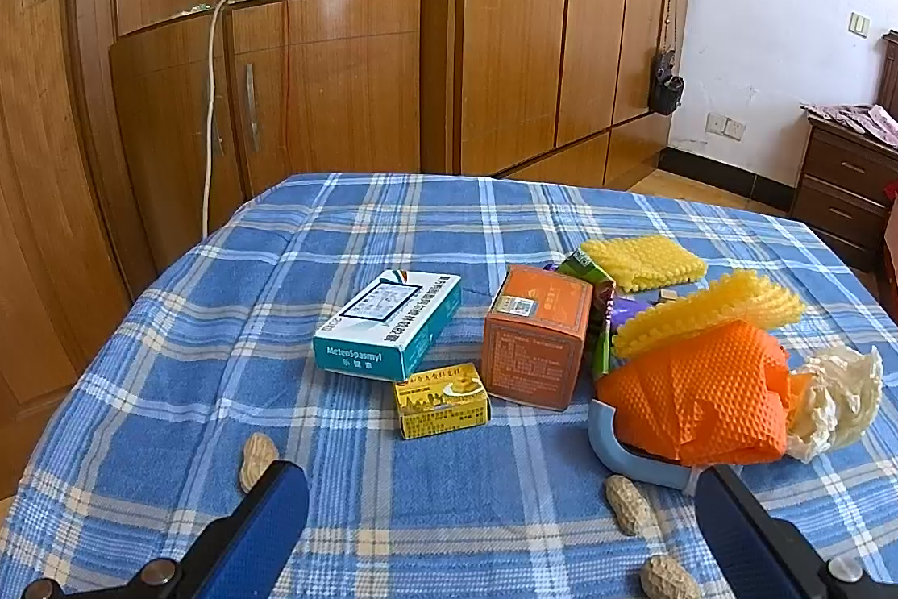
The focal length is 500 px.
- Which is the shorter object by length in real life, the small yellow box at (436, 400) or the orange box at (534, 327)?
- the small yellow box
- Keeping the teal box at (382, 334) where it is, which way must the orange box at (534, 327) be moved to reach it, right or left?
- left
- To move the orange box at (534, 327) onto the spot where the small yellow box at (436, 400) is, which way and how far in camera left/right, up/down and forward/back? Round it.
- 4 centimetres left, 3 centimetres down and 1 centimetre forward
